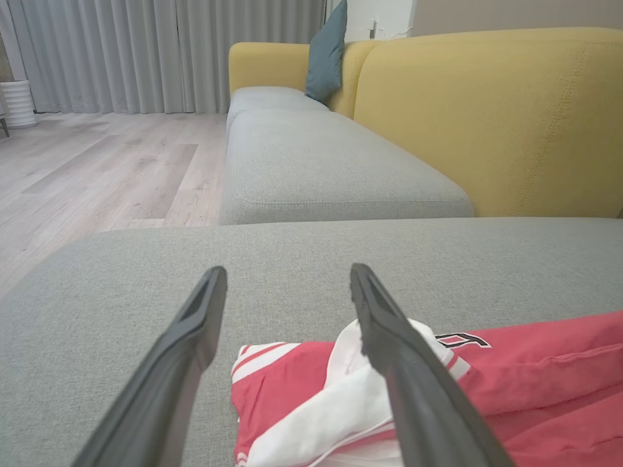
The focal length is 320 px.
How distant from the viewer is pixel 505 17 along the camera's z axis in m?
1.10

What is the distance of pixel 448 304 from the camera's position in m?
0.32

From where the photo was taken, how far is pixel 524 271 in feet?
1.23

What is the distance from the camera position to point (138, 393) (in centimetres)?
5.7

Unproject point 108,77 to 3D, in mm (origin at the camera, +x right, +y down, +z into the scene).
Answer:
(-2073, -1601, 3101)

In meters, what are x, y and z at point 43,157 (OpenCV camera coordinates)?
(-1.667, -0.480, 1.832)

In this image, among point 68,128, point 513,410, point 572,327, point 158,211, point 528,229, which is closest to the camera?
point 513,410

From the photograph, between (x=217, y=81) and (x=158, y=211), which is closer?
(x=158, y=211)

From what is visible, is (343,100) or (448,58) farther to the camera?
(343,100)

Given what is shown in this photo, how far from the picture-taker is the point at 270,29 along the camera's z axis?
127.98 inches

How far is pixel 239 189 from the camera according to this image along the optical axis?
0.68 metres

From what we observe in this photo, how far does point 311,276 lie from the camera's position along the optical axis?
0.34m

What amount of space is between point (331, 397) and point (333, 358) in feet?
0.13

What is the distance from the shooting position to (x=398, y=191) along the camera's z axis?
697mm

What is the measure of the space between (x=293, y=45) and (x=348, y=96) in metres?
1.25

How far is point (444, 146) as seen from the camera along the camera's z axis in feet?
2.94

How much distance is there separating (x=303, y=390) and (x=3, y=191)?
6.209 feet

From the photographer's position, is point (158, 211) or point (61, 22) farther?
point (61, 22)

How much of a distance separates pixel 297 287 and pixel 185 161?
1.81m

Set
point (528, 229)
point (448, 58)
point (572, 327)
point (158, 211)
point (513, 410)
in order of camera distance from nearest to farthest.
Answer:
point (513, 410), point (572, 327), point (528, 229), point (448, 58), point (158, 211)

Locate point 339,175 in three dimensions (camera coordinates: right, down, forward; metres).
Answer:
(0.060, -0.128, 0.718)

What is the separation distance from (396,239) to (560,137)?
442 millimetres

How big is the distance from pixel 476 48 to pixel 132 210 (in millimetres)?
1299
